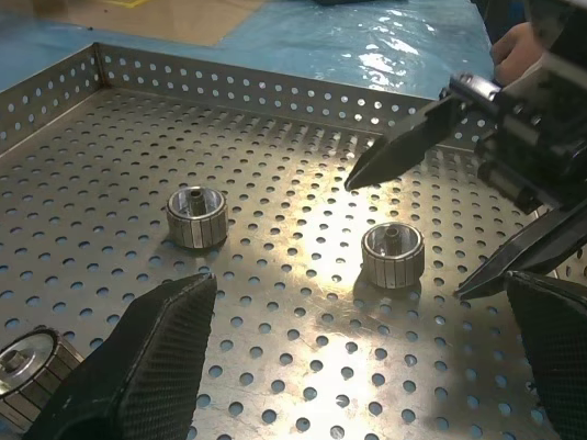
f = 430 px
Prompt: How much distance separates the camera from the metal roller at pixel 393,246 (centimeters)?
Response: 25.5 centimeters

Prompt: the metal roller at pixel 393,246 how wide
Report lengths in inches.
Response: 1.4 inches

